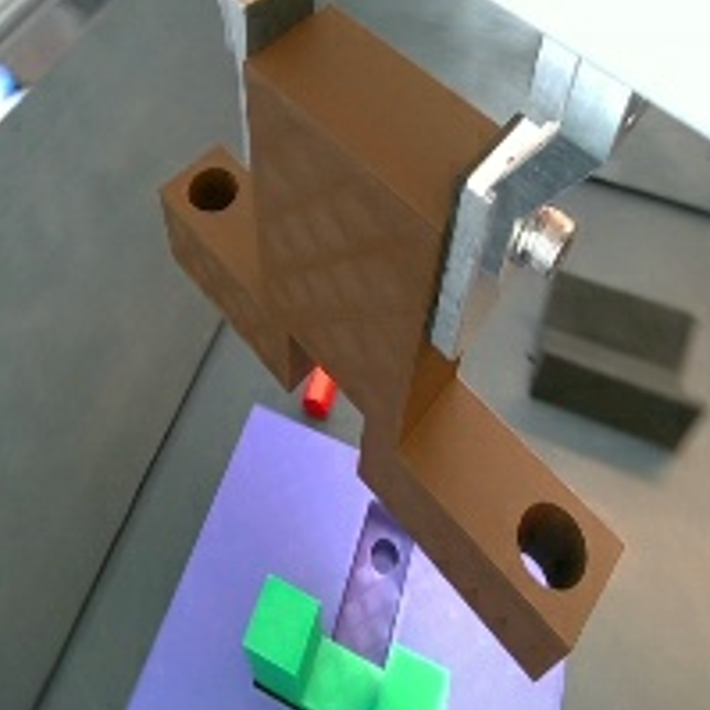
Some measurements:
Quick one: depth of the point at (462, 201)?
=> Roughly 11.2 centimeters.
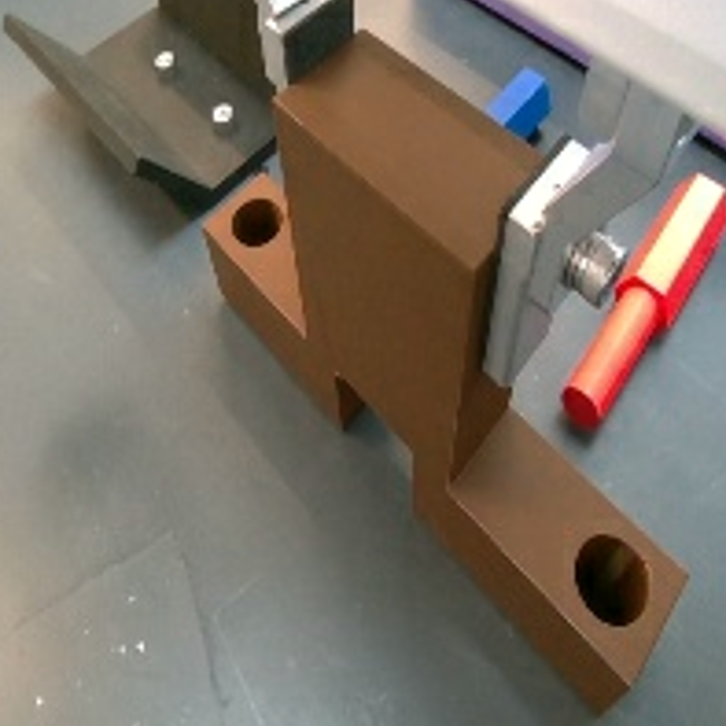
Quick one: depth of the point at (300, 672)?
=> Roughly 17.5 centimeters.
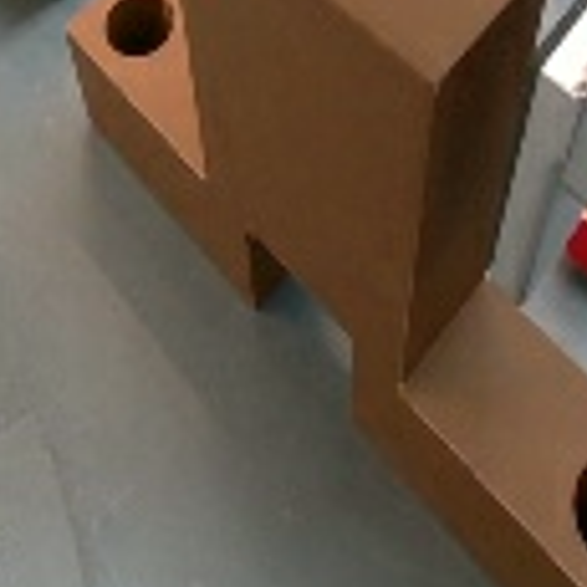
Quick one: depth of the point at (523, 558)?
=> Roughly 16.2 centimeters.
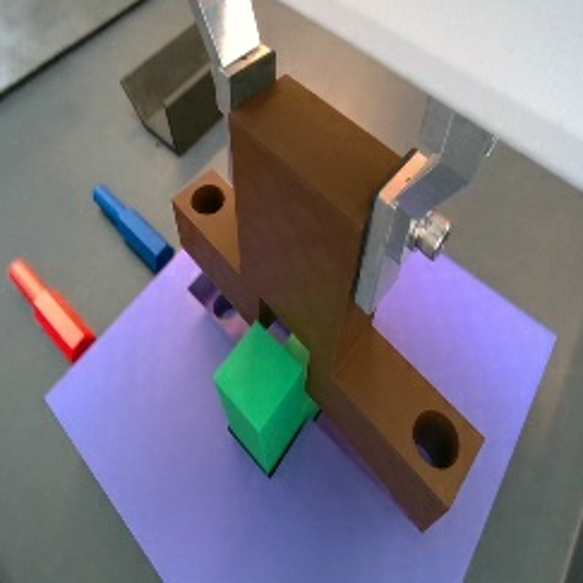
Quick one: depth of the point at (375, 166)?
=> Roughly 12.7 centimeters.
